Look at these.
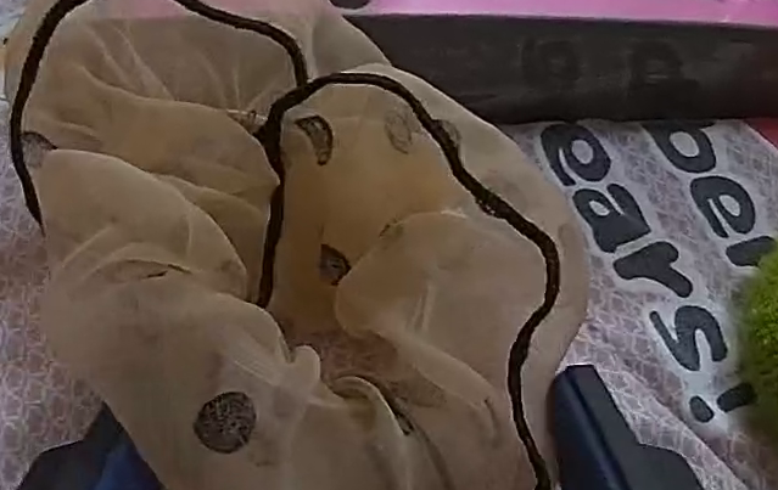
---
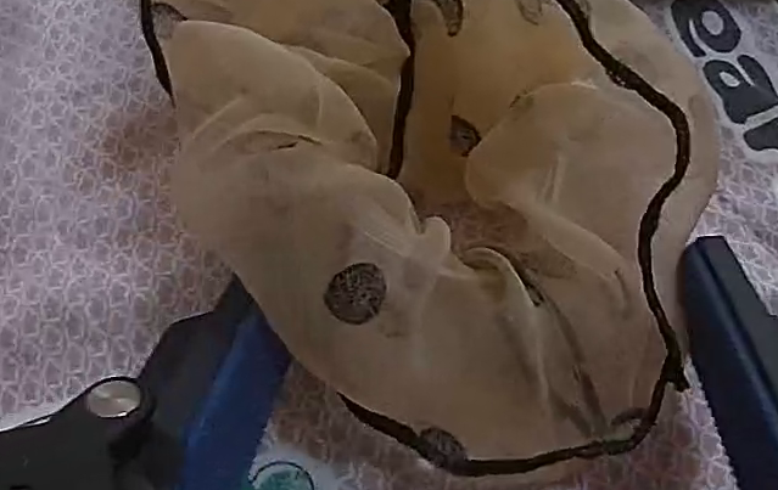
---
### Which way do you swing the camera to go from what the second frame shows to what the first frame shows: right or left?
right

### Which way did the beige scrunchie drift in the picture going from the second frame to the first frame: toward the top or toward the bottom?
toward the bottom

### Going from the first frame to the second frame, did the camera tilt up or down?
down

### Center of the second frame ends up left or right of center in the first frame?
left

